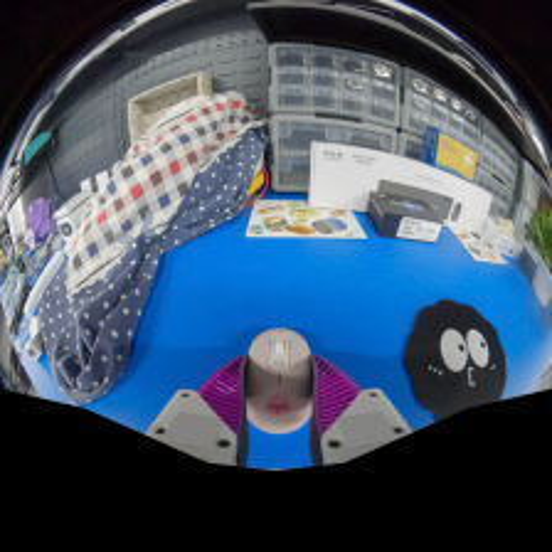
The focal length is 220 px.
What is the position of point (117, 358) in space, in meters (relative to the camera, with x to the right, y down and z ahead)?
(-0.173, 0.091, 0.171)

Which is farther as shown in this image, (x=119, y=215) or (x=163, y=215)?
(x=163, y=215)

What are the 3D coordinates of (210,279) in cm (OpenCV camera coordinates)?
(-9.1, 0.6, 29.0)

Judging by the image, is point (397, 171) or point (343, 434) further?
point (397, 171)

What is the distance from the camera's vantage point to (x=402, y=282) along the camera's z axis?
0.28 metres

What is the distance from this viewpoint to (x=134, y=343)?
0.685 ft

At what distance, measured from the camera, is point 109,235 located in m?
0.25

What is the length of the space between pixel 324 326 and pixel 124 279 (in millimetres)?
268

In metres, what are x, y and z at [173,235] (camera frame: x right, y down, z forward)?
(-0.175, -0.068, 0.333)

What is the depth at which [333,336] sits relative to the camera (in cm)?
22.3

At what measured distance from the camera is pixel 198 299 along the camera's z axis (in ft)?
0.86

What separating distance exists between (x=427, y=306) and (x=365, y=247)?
146mm

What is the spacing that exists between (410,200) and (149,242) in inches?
19.90

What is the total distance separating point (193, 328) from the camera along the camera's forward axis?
231 millimetres

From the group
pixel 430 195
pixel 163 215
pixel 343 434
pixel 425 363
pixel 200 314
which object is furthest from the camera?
pixel 430 195

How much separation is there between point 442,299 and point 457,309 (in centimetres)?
3.2

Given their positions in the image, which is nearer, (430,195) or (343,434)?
(343,434)

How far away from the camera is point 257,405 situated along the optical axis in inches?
5.11

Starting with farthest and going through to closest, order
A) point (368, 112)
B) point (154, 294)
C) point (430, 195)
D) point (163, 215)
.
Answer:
point (430, 195)
point (368, 112)
point (163, 215)
point (154, 294)

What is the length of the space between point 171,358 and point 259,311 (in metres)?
0.12

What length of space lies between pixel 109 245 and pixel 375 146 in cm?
55.2

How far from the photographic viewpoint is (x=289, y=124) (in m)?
0.37

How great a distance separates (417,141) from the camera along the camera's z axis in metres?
0.34
